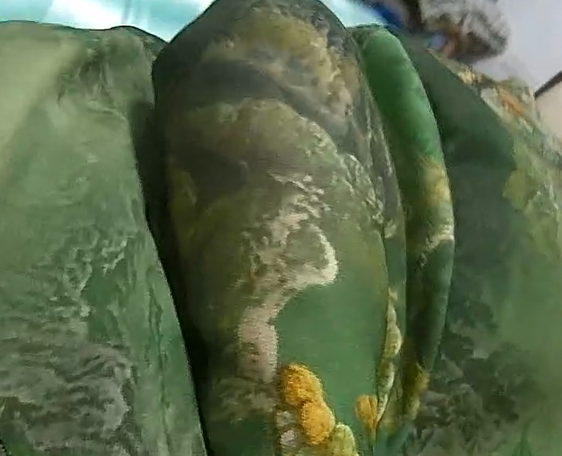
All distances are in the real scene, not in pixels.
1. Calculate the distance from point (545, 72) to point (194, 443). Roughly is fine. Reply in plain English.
Close to 247 cm.
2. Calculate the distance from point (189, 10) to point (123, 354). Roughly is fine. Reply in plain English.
Close to 66 cm.
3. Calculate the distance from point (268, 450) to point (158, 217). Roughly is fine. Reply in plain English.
Close to 4 cm.
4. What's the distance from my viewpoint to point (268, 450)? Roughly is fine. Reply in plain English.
7 cm, roughly.
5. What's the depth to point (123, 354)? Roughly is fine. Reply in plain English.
Close to 6 cm.
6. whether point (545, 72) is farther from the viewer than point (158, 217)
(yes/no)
Yes.
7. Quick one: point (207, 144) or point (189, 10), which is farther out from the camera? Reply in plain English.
That's point (189, 10).
